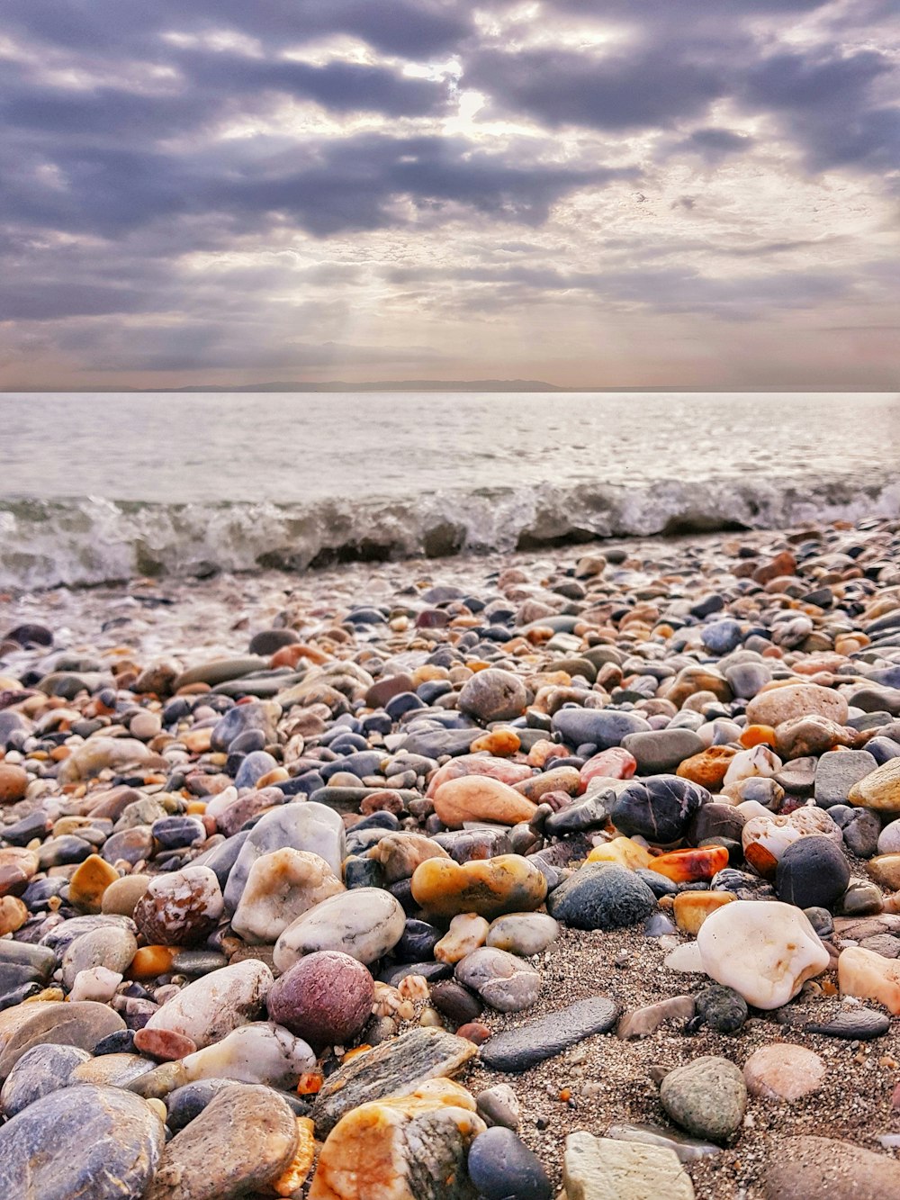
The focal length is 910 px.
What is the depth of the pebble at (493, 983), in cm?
41.2
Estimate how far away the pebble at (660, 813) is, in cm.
52.7
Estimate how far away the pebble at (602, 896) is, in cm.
45.2
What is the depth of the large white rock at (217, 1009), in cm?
42.3
